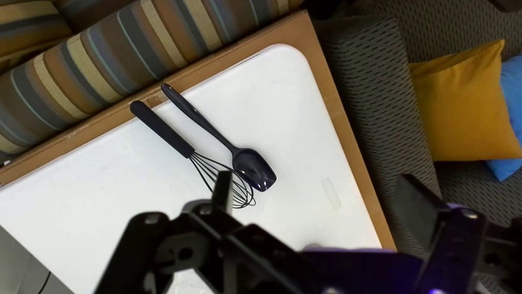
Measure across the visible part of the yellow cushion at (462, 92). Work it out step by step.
True size: about 25.9 cm
Endpoints: (456, 53), (474, 160)
Size in the image = sqrt((474 - 456)^2 + (160 - 53)^2) = 109 px
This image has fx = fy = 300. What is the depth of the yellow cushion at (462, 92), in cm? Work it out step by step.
Distance = focal length * true size / size in the image = 300 * 25.9 / 109 = 71.3 cm
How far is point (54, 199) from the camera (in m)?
0.529
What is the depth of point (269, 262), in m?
0.081
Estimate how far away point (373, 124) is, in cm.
60.8
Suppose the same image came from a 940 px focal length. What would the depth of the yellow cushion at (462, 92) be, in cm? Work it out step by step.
Distance = focal length * true size / size in the image = 940 * 25.9 / 109 = 223.4 cm
